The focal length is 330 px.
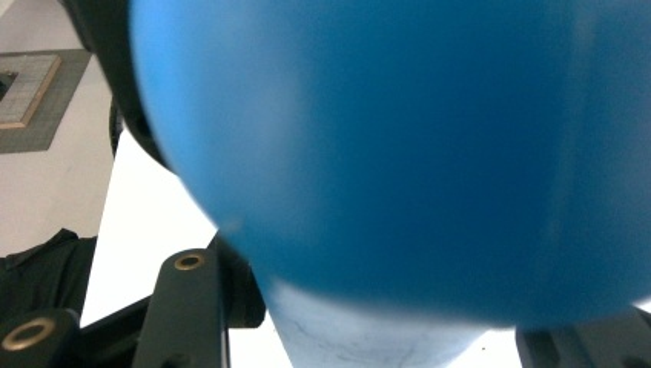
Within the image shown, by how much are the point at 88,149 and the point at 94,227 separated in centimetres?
35.0

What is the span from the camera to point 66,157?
1.165 metres

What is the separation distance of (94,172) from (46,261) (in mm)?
954

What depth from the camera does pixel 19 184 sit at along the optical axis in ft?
3.591

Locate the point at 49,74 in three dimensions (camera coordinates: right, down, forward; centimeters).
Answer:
(-116.3, -46.3, 140.1)

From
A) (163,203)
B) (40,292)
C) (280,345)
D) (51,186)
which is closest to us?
(280,345)

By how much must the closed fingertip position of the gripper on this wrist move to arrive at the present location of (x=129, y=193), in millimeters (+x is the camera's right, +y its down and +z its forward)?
(-167, 2, 156)

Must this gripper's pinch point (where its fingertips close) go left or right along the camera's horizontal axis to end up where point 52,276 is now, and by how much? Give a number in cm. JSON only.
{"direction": "left", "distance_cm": 27.6}

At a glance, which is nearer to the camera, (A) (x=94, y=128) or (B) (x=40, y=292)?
(B) (x=40, y=292)

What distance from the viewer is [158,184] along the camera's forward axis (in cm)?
27.3

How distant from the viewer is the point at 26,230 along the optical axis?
1.002 meters

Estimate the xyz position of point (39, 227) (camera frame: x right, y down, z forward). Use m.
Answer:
(-0.869, 0.134, 1.006)

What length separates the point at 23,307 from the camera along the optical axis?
0.306 meters

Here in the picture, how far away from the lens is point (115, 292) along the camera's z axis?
0.221 metres

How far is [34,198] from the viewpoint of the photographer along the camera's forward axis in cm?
106.7

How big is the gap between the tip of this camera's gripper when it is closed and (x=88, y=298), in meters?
0.208

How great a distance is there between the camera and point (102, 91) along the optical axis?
1374mm

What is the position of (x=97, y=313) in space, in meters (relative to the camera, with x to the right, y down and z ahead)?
(-0.146, 0.084, 0.213)

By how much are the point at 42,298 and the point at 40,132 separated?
1.251 m

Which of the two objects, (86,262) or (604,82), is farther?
(86,262)

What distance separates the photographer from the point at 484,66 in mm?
40

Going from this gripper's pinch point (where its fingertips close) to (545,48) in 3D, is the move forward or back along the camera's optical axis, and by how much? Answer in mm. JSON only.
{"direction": "back", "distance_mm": 74}

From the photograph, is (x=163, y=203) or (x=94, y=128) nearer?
(x=163, y=203)

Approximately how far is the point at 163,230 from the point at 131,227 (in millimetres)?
25

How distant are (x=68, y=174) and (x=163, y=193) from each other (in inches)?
44.65

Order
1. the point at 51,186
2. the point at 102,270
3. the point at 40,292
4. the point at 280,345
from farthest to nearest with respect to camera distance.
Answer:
the point at 51,186 > the point at 40,292 > the point at 102,270 > the point at 280,345

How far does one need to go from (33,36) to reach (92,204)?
1.165 meters
